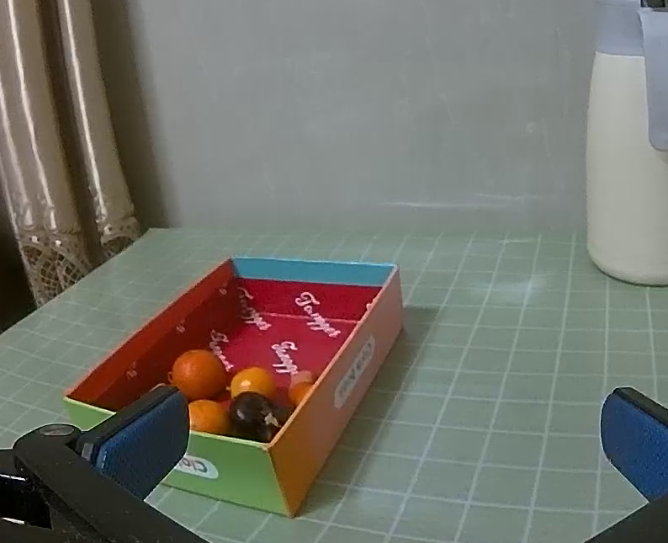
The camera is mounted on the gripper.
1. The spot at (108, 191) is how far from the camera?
roughly 85 cm
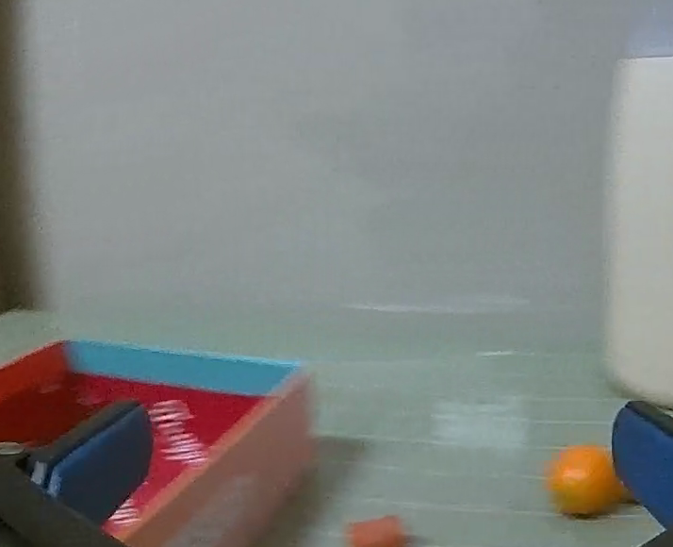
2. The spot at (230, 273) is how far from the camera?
roughly 65 cm
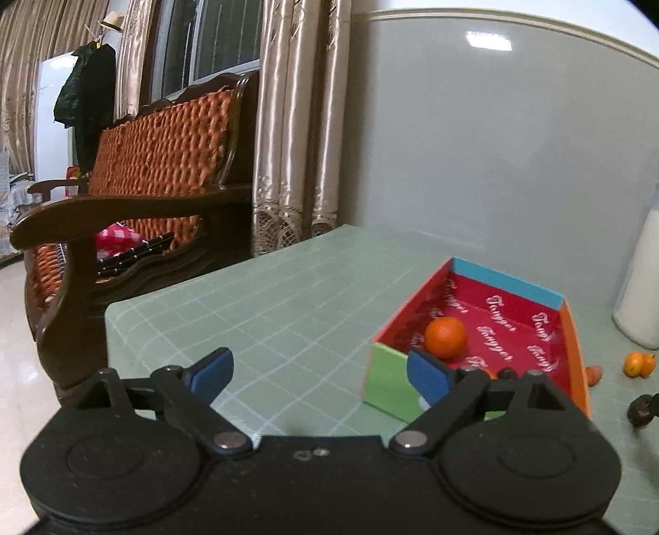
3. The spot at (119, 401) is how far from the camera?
roughly 7 cm
